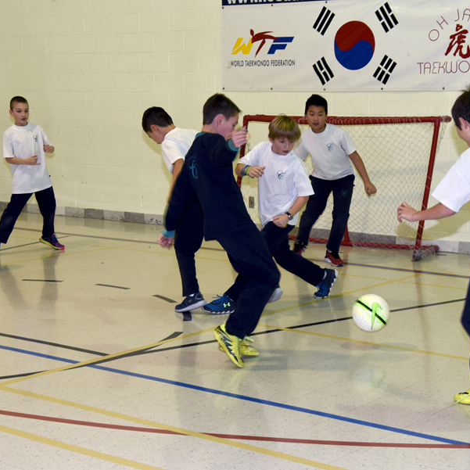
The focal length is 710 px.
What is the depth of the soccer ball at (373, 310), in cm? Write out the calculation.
Opposite edges: (370, 293), (370, 331)
True size: about 25.6 cm
Size in pixels = 331 - 293 = 38 px
Depth = focal length * true size / size in pixels = 710 * 25.6 / 38 = 478.3 cm
